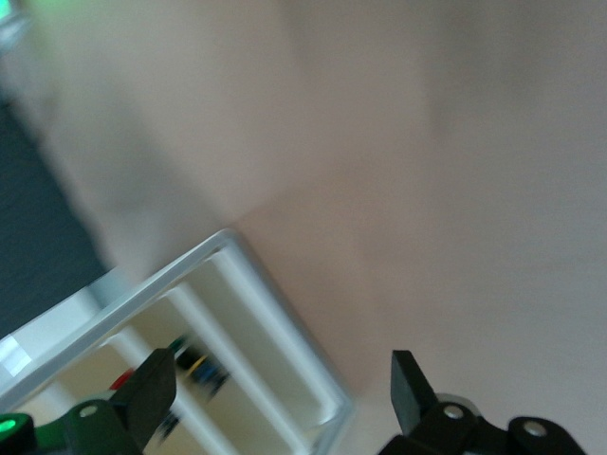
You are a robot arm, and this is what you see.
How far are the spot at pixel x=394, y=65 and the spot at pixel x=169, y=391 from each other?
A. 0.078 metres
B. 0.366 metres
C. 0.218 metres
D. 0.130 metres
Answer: C. 0.218 metres
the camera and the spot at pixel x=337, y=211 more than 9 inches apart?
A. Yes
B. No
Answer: A. Yes
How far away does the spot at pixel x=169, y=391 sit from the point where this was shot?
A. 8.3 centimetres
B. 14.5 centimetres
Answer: B. 14.5 centimetres
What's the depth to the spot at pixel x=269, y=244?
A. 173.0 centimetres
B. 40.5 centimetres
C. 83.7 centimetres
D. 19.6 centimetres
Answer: B. 40.5 centimetres
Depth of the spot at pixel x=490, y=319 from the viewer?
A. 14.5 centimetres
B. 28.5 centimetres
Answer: B. 28.5 centimetres
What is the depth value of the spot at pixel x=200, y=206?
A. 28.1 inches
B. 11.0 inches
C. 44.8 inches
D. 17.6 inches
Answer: D. 17.6 inches
